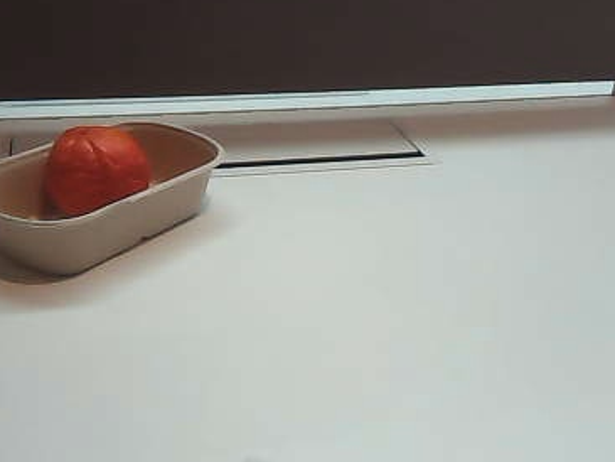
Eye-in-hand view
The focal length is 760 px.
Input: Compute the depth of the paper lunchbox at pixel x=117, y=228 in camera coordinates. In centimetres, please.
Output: The paper lunchbox at pixel x=117, y=228 sits about 51.3 cm away.
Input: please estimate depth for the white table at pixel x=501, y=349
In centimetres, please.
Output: Roughly 46.6 cm.
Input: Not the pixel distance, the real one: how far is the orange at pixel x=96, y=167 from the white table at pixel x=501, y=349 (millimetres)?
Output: Estimated: 292 mm.
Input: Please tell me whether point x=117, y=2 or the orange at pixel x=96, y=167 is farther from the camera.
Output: Point x=117, y=2 is further away.
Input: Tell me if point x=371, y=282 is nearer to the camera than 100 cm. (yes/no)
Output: Yes.
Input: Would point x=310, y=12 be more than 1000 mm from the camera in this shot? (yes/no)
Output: No.
